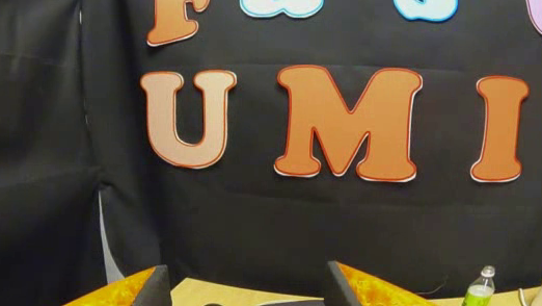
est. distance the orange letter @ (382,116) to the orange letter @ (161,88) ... 24.9 inches.
